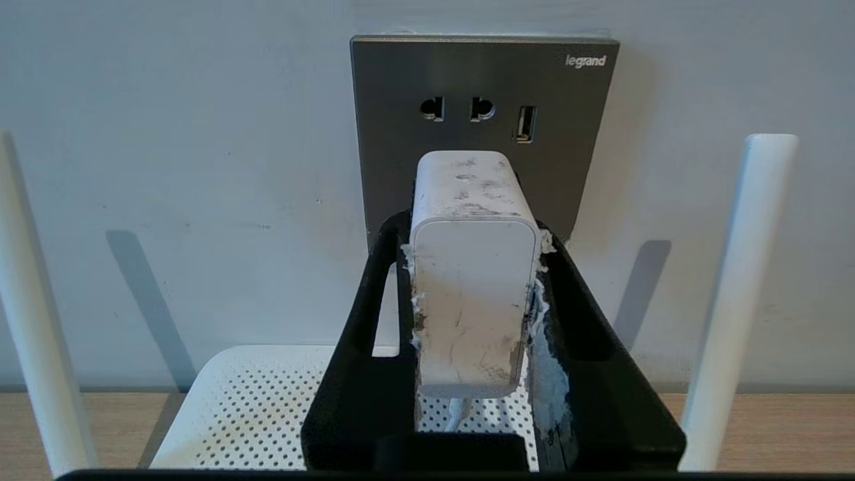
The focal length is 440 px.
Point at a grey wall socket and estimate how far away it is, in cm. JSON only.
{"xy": [548, 74], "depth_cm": 15.1}
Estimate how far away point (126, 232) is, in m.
0.19
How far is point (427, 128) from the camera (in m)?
0.16
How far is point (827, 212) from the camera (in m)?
0.20
